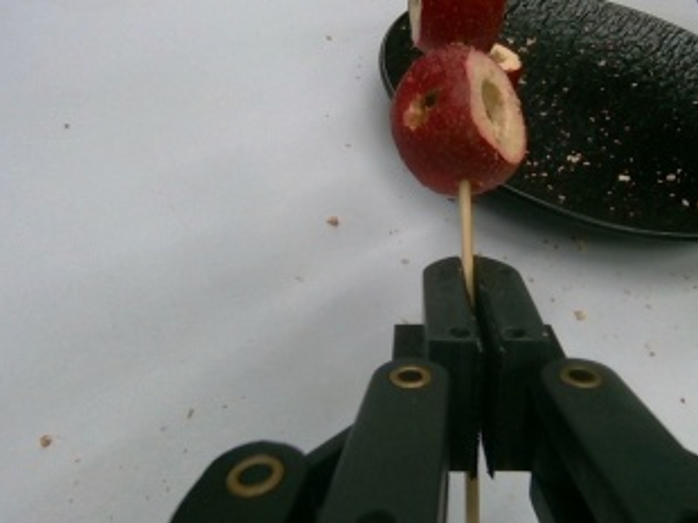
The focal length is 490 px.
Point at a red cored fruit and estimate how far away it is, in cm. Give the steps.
Location: (458, 127)
Opposite edges: (424, 56), (489, 187)
Size in the image = sqrt((489 - 424)^2 + (187 - 56)^2) = 146 px
Real size: about 2.7 cm
Depth = focal length * real size / size in the image = 490 * 2.7 / 146 = 9.1 cm
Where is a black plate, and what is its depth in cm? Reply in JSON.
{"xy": [669, 156], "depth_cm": 22.7}
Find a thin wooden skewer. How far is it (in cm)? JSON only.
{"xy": [464, 185], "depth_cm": 9.5}
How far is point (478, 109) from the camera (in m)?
0.08
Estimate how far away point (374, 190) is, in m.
0.20
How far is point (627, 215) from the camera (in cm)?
18.1
